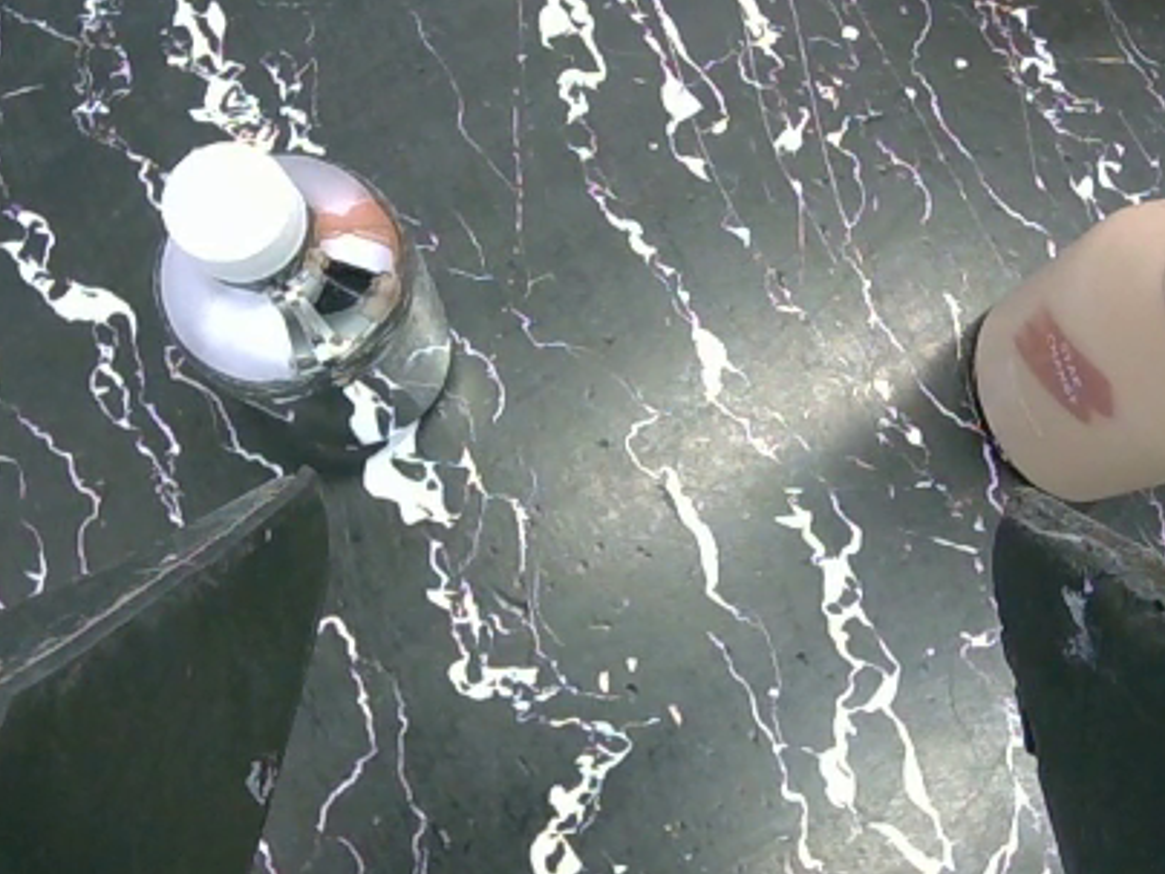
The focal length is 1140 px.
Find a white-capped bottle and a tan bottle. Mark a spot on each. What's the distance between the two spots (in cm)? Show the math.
White-capped bottle: pixel (295, 289), depth ≈ 30.2 cm
Tan bottle: pixel (1134, 367), depth ≈ 32.5 cm
Offset in the image plane ≈ 23.5 cm
Depth offset = 32.5 - 30.2 = 2.3 cm
Straight-line distance = √(offset in the image plane² + depth offset²) = √(23.5² + 2.3²) = 23.6 cm
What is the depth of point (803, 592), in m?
0.426
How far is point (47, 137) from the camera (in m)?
0.445
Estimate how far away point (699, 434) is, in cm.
43.6
